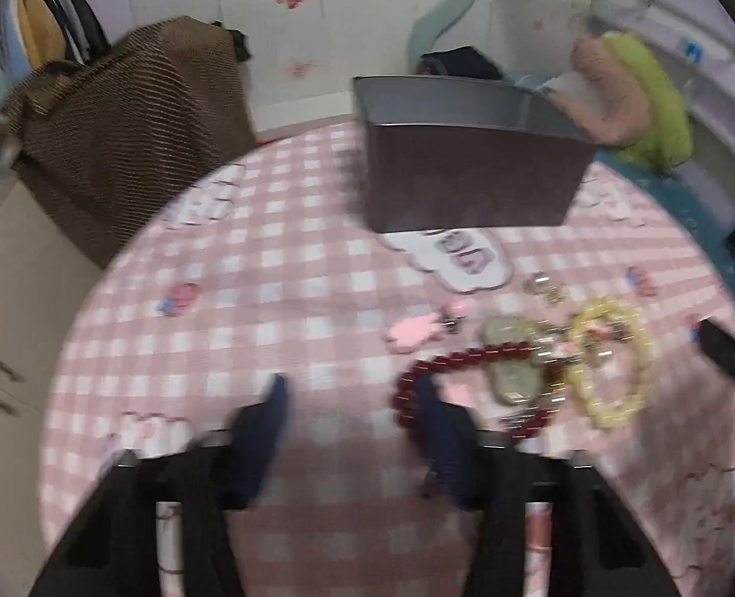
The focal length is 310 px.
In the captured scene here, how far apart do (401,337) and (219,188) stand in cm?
18.6

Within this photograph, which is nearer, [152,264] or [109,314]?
[109,314]

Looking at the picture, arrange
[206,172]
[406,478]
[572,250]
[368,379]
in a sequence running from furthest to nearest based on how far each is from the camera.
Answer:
[206,172] > [572,250] > [368,379] > [406,478]

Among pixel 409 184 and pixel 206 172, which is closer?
pixel 409 184

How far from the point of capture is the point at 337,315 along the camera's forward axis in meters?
0.151

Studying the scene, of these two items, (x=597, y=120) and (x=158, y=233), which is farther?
(x=597, y=120)

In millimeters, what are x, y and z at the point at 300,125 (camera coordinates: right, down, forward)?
(-237, -630, 998)

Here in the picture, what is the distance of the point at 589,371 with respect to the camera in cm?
12.9

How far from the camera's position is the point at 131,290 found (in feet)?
0.533

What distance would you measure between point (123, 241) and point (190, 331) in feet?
2.518

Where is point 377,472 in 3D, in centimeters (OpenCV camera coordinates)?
(0.4, 6.8, 10.9)

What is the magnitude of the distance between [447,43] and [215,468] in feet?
5.358

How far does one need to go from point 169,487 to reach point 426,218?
17.3 cm

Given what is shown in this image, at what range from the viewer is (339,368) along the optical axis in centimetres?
13.5

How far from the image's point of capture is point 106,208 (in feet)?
1.803

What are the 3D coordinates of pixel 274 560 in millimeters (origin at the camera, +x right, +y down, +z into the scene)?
(-35, 101, 86)

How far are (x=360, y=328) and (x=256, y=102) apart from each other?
1380mm

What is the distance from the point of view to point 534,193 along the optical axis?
0.165 metres

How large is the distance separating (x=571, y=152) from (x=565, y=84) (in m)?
1.441

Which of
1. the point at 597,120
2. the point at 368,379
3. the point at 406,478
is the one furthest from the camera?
the point at 597,120

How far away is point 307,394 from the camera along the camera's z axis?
0.128m

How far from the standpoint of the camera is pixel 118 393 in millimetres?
123

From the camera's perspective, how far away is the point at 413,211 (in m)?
0.172
